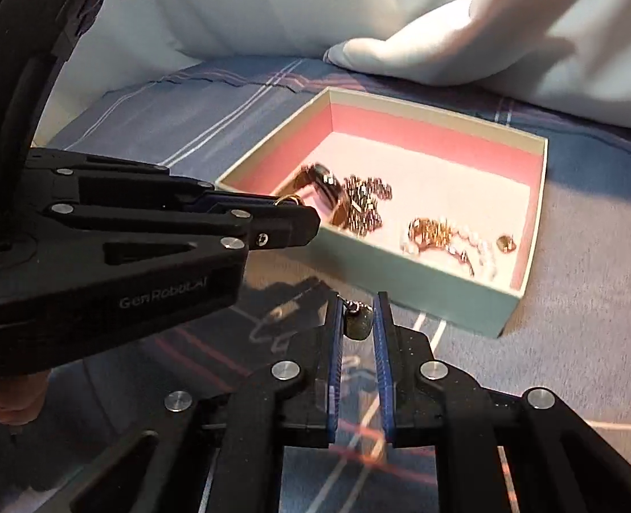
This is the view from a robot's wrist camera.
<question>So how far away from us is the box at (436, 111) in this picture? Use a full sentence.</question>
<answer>The distance from the camera to the box at (436, 111) comes out to 252 millimetres.</answer>
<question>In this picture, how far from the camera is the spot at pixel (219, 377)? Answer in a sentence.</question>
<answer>From the viewpoint of this photo, the spot at pixel (219, 377) is 186 millimetres away.</answer>
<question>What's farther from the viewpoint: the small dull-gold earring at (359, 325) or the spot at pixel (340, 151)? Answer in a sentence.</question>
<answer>Of the small dull-gold earring at (359, 325) and the spot at pixel (340, 151), the one sitting further away is the spot at pixel (340, 151).</answer>
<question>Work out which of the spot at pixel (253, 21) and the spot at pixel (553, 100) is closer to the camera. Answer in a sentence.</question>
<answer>Between the spot at pixel (553, 100) and the spot at pixel (253, 21), the nearer to the camera turns out to be the spot at pixel (553, 100).</answer>
